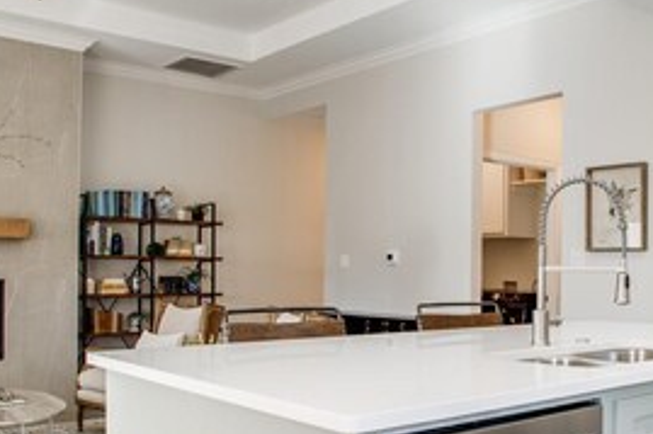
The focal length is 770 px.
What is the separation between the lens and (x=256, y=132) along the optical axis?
26.8 feet

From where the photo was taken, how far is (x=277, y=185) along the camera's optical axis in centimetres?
823

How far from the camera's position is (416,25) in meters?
5.74

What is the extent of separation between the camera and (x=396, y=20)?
18.5 ft

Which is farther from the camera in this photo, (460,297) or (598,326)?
(460,297)

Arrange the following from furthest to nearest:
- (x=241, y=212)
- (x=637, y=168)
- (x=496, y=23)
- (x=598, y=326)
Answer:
1. (x=241, y=212)
2. (x=496, y=23)
3. (x=637, y=168)
4. (x=598, y=326)

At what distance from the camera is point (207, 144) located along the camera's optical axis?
7868mm

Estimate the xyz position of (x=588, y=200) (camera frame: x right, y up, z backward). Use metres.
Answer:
(1.69, 0.12, -4.74)

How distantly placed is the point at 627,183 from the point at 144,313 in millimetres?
4545

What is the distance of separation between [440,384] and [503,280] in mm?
6576

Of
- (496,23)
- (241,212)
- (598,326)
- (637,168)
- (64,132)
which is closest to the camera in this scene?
(598,326)

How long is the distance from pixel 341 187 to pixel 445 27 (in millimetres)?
1880

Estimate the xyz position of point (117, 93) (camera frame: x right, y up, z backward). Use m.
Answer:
(-1.75, 1.06, -7.44)

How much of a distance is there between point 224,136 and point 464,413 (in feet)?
22.4

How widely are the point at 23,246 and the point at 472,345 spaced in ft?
15.9

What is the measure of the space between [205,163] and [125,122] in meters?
0.79

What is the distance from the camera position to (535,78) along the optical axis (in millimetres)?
5163

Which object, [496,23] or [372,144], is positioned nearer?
[496,23]

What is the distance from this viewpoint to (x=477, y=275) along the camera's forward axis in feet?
18.6

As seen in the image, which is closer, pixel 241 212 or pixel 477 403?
pixel 477 403

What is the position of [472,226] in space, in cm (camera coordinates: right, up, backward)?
(110, -7, -567)

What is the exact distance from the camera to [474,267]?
223 inches

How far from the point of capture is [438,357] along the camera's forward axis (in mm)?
2046
